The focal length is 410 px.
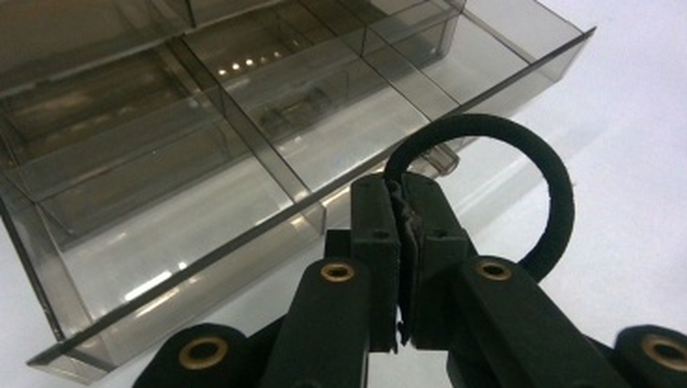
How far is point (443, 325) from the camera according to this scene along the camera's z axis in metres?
0.076

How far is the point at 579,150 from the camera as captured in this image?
21.6 cm

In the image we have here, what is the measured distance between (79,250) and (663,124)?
12.20 inches

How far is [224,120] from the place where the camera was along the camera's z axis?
0.167 m

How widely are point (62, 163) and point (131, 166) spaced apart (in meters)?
0.023

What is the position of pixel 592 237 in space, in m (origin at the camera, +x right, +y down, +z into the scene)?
(0.115, 0.020, 0.183)

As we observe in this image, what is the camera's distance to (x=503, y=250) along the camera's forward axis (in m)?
0.177

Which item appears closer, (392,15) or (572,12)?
(392,15)

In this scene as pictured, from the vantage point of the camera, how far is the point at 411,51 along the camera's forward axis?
0.220m

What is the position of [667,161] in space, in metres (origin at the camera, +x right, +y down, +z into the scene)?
(0.175, -0.018, 0.213)

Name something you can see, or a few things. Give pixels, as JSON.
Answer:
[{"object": "black hair tie", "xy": [547, 170]}]

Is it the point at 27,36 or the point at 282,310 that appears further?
the point at 282,310

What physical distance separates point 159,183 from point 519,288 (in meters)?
0.154

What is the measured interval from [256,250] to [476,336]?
2.80 inches

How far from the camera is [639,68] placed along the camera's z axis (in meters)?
0.261

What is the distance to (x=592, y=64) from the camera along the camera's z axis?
26.2 cm

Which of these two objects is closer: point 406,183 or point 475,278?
point 475,278

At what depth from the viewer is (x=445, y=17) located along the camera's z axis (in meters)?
0.216
